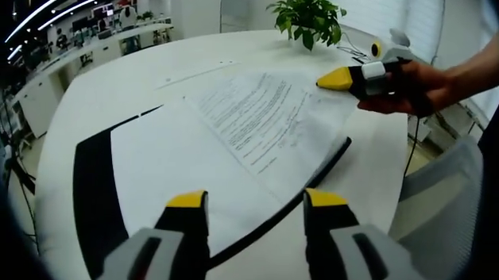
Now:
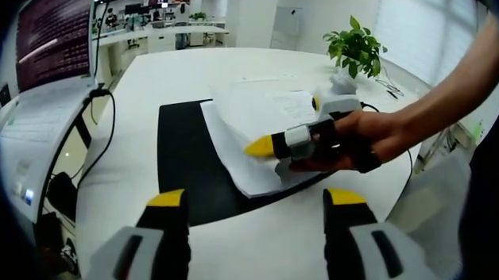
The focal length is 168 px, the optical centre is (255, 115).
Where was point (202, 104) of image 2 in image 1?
[114, 130]
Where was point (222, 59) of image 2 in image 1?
[151, 60]
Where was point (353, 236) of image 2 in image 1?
on the gripper
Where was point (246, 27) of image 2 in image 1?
[192, 17]
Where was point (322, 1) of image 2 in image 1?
out of view
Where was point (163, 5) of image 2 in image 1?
[108, 12]
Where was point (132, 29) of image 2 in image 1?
[82, 45]
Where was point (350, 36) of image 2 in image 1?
[299, 2]
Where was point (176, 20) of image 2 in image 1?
[122, 25]
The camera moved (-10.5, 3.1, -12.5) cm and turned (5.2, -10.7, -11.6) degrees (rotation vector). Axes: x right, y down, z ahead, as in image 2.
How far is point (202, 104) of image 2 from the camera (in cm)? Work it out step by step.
Match in image 1: (114, 130)
Lens distortion: too large to triangulate
Depth: about 42.3 cm
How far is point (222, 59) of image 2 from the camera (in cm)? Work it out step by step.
Match in image 1: (151, 60)
Lens distortion: too large to triangulate
Depth: about 80.5 cm
